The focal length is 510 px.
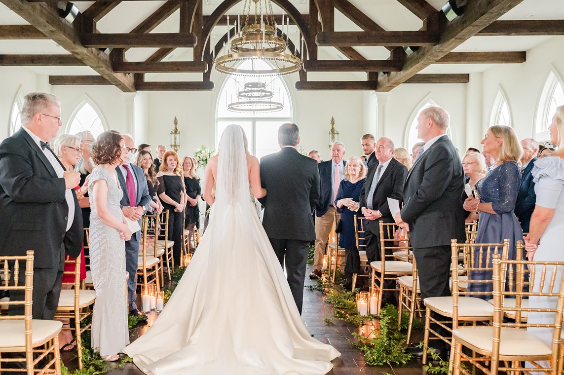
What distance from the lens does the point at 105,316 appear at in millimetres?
3791

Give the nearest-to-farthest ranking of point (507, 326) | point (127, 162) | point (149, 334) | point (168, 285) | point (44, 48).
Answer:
point (507, 326), point (149, 334), point (127, 162), point (168, 285), point (44, 48)

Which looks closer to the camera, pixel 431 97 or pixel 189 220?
pixel 189 220

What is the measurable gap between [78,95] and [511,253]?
492 inches

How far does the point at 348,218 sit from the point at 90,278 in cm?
363

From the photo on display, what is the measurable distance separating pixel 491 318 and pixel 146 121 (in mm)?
12361

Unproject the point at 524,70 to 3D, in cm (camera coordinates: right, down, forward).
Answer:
(517, -249, 1119)

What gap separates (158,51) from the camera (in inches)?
499

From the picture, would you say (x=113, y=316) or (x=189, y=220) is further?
(x=189, y=220)

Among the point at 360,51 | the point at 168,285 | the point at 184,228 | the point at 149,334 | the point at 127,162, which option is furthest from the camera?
the point at 360,51

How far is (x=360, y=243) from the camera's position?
6.78 metres

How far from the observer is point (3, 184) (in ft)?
10.3

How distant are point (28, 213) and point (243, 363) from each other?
1732 mm

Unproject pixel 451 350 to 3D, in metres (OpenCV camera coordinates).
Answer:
(1.13, 1.09, 3.40)

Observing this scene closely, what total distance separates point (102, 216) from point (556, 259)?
3104 mm

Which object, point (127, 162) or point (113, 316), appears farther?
point (127, 162)

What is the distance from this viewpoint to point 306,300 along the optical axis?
612cm

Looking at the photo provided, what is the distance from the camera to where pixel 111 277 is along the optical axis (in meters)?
3.83

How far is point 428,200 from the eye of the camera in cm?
392

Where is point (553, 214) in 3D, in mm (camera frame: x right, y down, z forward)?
(1666, 168, 3189)

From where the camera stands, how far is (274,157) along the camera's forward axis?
4454 millimetres

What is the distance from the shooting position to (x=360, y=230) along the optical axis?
6643mm

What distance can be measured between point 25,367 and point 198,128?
11.7 m
